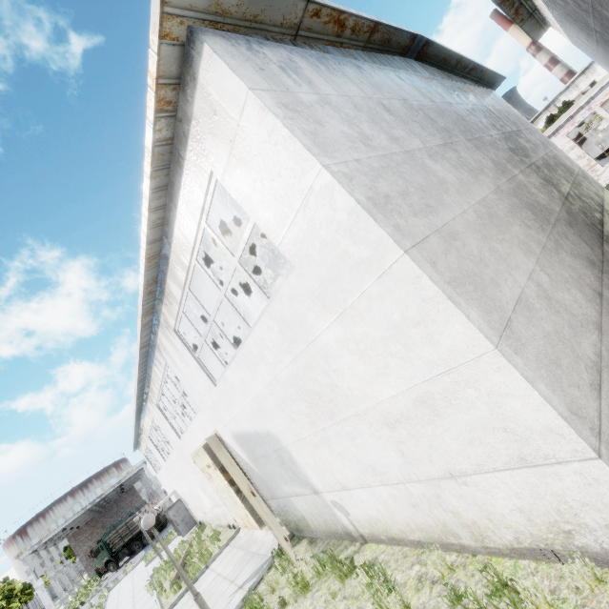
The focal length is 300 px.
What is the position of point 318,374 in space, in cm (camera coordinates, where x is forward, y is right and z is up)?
(520, 24, -119)

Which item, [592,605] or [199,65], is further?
[199,65]

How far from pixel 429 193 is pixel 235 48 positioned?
336 centimetres

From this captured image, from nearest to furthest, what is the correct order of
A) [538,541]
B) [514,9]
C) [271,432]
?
[538,541] < [271,432] < [514,9]

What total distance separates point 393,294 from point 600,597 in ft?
12.2

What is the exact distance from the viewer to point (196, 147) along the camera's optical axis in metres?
4.82

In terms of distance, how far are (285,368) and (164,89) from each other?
481 centimetres

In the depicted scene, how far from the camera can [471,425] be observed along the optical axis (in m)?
3.64

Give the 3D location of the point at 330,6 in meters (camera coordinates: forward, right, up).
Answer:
(5.49, 0.46, 5.35)

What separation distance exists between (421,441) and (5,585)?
11745 centimetres

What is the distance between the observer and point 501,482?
12.1 ft

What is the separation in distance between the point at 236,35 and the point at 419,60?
26.7 feet

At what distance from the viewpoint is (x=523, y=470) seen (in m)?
3.43

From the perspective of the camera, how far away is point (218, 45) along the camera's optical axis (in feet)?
13.1

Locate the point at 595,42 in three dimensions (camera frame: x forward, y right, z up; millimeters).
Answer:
(8467, 8062, 7266)

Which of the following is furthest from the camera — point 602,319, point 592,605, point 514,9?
point 514,9

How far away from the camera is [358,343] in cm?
429

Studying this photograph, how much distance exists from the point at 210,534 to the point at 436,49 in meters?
24.5

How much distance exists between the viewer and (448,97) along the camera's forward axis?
348 inches

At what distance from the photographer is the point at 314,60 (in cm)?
536

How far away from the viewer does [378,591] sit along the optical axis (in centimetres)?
468

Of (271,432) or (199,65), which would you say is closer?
(199,65)

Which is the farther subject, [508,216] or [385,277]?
[508,216]
